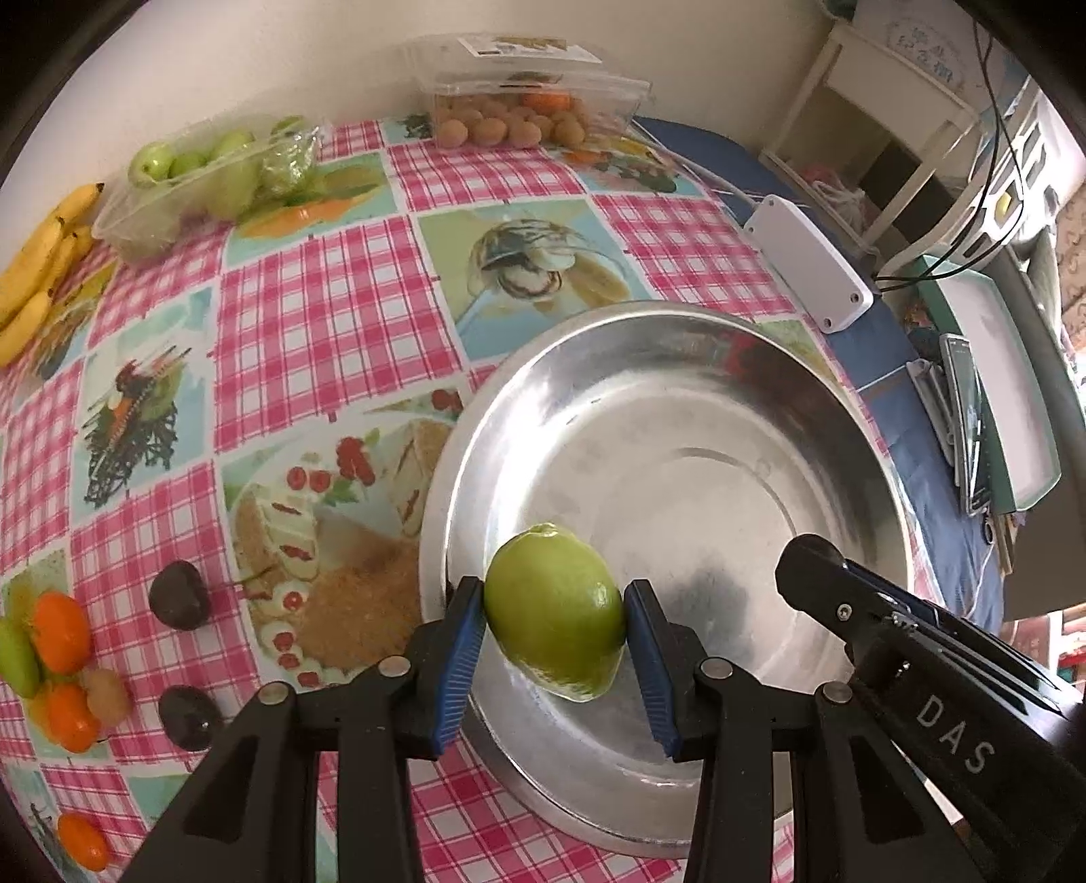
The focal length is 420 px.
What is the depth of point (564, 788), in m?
0.11
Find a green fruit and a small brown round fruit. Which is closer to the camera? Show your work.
Green fruit: at (552, 602), depth ≈ 10.1 cm
Small brown round fruit: at (488, 133), depth ≈ 23.9 cm
Depths: 10.1 < 23.9
Answer: green fruit
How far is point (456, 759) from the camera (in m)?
0.12
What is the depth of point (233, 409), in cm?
14.9
